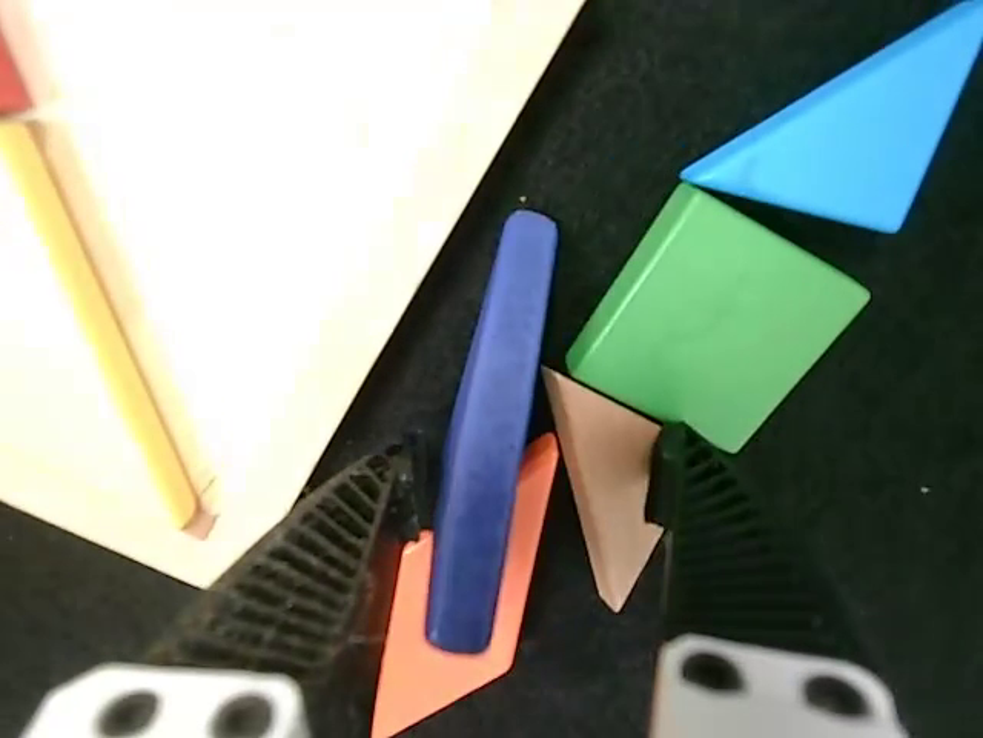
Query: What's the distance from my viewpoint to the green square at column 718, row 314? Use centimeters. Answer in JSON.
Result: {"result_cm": 11.2}
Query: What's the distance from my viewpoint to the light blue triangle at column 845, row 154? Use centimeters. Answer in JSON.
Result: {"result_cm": 10.3}
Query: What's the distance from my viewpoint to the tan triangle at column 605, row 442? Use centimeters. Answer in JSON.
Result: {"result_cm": 12.1}
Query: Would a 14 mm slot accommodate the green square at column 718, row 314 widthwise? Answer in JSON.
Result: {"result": false}
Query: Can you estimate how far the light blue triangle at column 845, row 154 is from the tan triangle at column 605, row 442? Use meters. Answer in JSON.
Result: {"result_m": 0.058}
